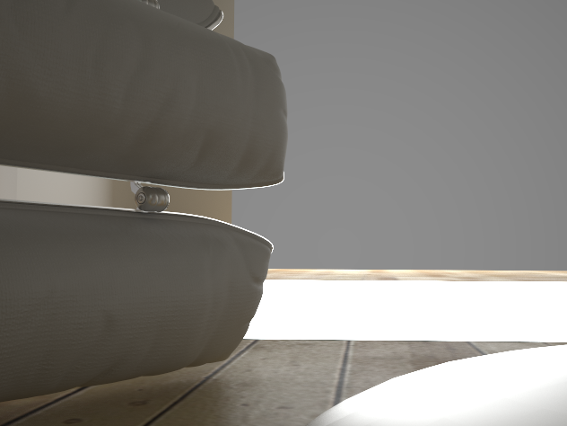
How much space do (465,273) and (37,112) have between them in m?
4.58

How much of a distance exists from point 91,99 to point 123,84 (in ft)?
0.09

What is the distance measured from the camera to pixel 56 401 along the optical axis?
2.03ft

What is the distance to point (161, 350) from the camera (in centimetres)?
60

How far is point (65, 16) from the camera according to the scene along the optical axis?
1.58ft

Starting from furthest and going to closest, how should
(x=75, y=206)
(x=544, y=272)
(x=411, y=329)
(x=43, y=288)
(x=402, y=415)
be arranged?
(x=544, y=272) > (x=411, y=329) > (x=75, y=206) > (x=43, y=288) > (x=402, y=415)

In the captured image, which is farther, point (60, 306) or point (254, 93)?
point (254, 93)

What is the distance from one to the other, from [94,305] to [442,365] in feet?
0.75

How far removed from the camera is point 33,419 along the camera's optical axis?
55 cm

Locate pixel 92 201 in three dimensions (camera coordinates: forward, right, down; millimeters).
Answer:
(5279, -1236, -73)

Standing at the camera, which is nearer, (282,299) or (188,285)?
(188,285)

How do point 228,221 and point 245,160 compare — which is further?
point 228,221

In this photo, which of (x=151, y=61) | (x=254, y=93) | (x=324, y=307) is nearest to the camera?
(x=151, y=61)

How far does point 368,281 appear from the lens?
331cm

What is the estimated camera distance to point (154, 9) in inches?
22.9

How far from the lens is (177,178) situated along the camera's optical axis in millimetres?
660

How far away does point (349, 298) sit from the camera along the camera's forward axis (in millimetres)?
2018

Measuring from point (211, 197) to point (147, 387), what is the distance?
5.55 metres

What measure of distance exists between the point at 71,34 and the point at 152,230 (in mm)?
185

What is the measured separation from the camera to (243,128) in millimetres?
639

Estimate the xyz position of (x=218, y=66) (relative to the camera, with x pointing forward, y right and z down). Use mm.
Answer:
(605, -49, -110)

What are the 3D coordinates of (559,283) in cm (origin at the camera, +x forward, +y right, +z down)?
(317, 112, 29)

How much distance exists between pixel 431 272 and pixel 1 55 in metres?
4.78
